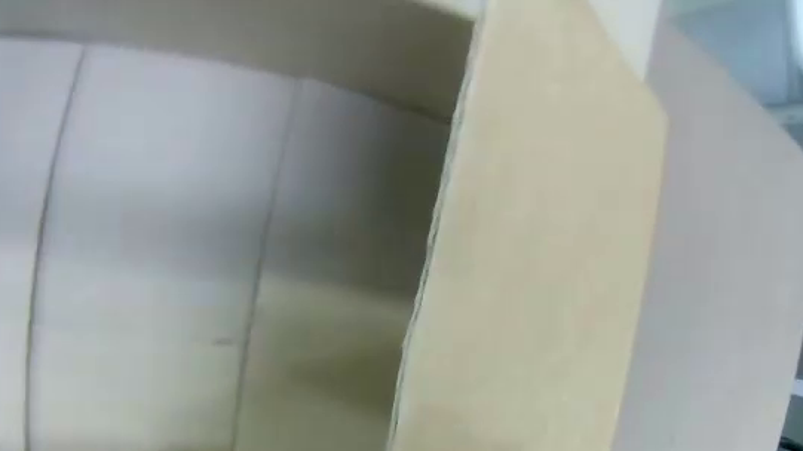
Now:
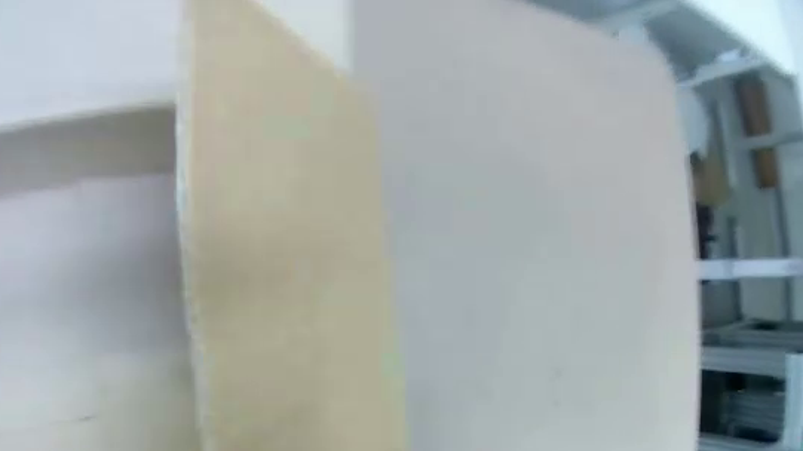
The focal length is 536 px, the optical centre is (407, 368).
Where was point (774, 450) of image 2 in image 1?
out of view
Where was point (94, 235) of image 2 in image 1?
[300, 141]
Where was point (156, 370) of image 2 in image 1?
[321, 315]
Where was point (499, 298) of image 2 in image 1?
[651, 353]
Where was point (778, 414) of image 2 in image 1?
out of view
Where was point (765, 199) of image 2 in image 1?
out of view
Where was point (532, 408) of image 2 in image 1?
out of view
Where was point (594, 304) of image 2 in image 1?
[718, 385]
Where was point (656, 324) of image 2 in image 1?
[756, 419]
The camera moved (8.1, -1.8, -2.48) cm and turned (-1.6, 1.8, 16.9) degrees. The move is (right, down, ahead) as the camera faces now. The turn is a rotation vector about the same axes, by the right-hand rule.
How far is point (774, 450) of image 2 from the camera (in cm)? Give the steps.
In image 1: out of view, so can't triangulate
Depth by eye: about 116.8 cm
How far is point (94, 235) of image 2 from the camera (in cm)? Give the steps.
In image 1: (300, 141)
Lens distortion: too large to triangulate
Depth by eye: about 24.1 cm
